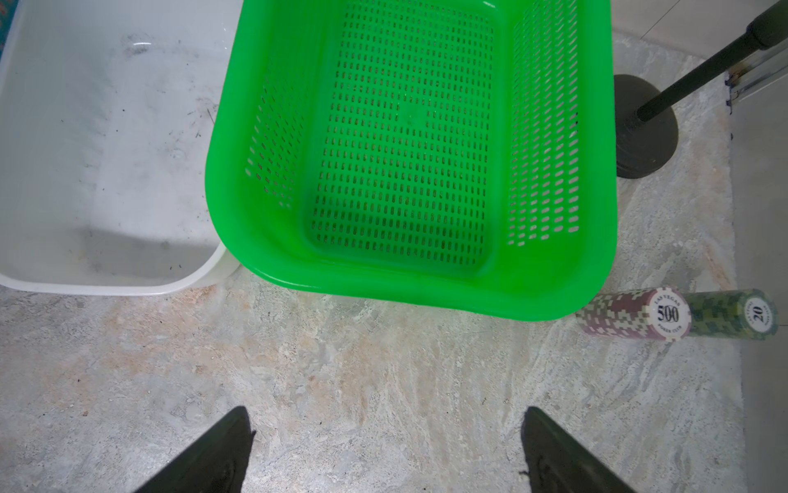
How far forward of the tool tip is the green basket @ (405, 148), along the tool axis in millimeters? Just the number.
237
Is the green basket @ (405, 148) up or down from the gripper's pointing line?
up
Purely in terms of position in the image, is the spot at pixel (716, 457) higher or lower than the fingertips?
lower
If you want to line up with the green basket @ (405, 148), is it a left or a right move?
right
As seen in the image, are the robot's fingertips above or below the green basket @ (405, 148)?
below
